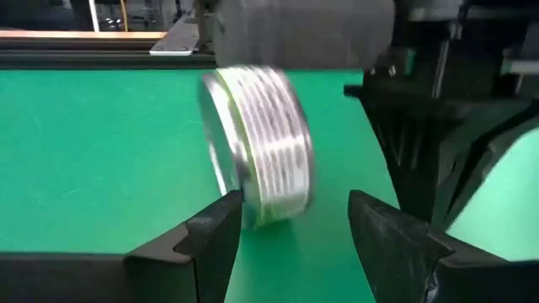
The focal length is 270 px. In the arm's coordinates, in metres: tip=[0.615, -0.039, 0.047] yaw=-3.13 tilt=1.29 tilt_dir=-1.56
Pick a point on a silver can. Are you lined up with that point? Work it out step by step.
Silver can: pixel (257, 147)
Going straight down, the gripper lands at: (291, 266)
Offset right in the image: about -0.016 m
Offset up in the image: about 0.015 m
Image right, in the arm's axes = (cos(yaw), sin(yaw)) = (cos(-3.13), sin(-3.13)) = (-1.000, -0.012)
Image up, in the arm's axes = (-sin(yaw), cos(yaw)) = (0.012, -1.000)
Move = offset right * image right + offset up * image up = -0.016 * (-1.000, -0.012) + 0.015 * (0.012, -1.000) = (0.016, -0.015) m
Goal = tip + move = (0.615, -0.039) + (0.016, -0.015) = (0.631, -0.054) m
Length of the move = sqrt(0.016^2 + (-0.015)^2) = 0.022 m
Lined up (within 0.02 m)? 0.022 >= 0.02, so no
